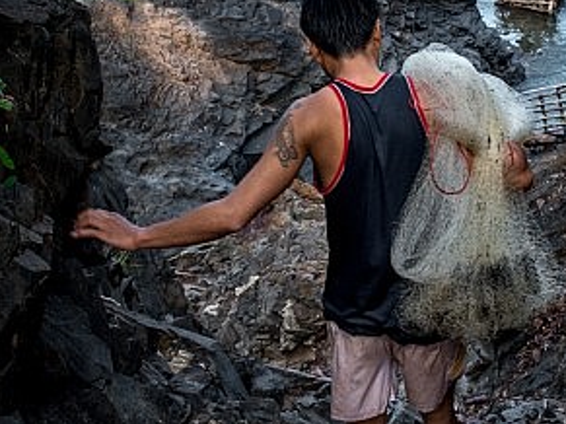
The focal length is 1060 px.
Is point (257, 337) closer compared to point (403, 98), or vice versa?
point (403, 98)

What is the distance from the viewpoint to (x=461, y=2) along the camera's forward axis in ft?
58.2

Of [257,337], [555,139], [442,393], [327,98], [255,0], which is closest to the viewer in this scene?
[327,98]

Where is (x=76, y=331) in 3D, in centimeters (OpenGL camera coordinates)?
(-85, -49, -456)

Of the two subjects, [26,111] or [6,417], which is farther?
[26,111]

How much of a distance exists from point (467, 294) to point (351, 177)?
0.58 m

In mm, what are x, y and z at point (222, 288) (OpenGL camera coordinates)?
(-446, -574, -8195)

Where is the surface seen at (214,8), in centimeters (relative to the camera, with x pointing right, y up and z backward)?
(-85, 256, -1336)

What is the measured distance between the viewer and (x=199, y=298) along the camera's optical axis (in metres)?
8.14

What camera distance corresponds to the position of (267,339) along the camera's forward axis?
743 cm

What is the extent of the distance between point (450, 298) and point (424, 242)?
0.77ft

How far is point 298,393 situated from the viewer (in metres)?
6.32

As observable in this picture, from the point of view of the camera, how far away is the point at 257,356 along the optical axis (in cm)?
731

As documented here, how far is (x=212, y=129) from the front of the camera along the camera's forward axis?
11.9m

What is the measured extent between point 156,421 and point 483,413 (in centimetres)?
226

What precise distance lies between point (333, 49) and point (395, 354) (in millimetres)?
1183

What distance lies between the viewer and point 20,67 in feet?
14.4

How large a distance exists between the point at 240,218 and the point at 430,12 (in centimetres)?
1431

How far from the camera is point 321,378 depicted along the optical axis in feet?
21.5

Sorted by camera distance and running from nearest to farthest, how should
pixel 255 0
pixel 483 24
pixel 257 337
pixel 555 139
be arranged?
1. pixel 257 337
2. pixel 555 139
3. pixel 255 0
4. pixel 483 24

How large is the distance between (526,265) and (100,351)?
186 centimetres

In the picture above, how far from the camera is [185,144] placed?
11.7 m

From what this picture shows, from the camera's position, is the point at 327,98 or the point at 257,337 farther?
the point at 257,337
